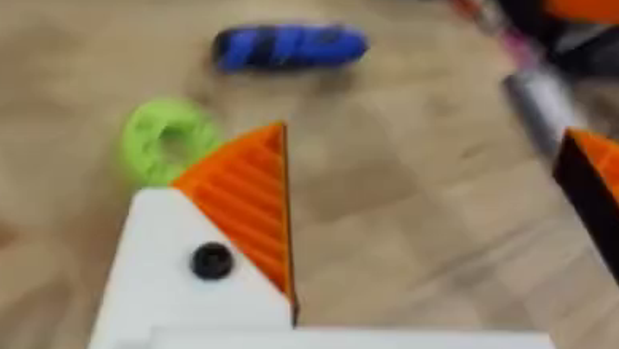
How wide is the blue screwdriver located at (287, 47), so I know how far to open the claw? Reply in plain English.
The true width of the blue screwdriver located at (287, 47) is 4.8 cm.
What depth would a depth sensor at the camera report for the blue screwdriver located at (287, 47)? Reply in plain English.
The blue screwdriver located at (287, 47) lies at roughly 58.7 cm from the camera.
